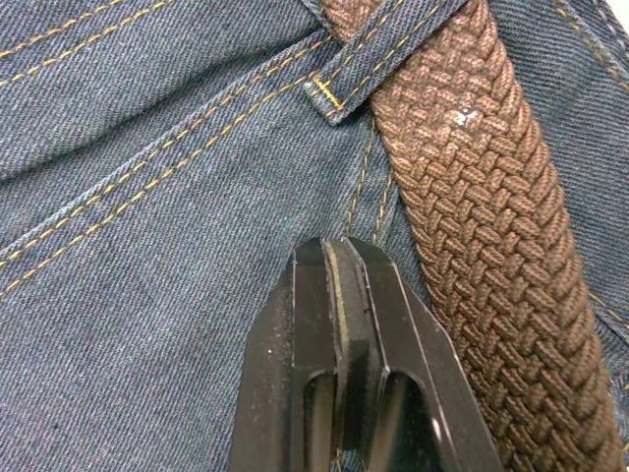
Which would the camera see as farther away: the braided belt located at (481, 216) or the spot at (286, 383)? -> the braided belt located at (481, 216)
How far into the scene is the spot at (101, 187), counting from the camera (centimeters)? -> 9.2 centimeters
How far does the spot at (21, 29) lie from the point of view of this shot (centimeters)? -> 8.8 centimeters
